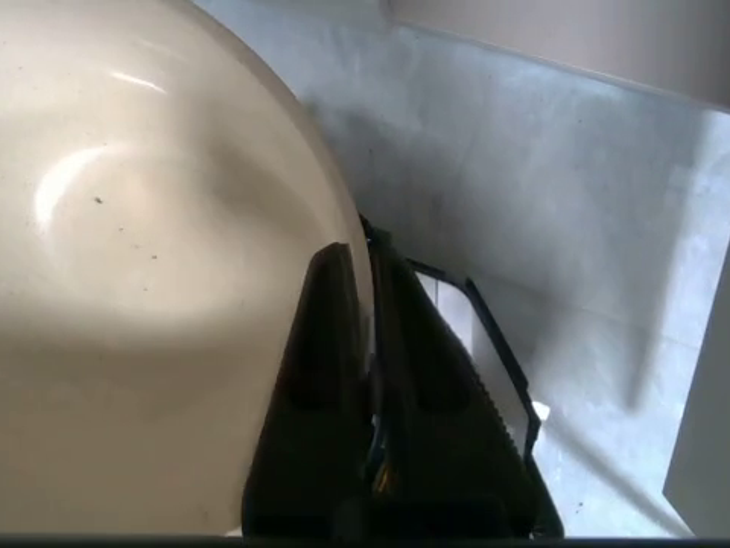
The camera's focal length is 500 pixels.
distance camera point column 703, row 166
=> Around 63.4 centimetres.
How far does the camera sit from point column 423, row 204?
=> The camera is 68.6 centimetres from point column 423, row 204.
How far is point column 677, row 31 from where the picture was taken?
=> Approximately 46.4 centimetres.
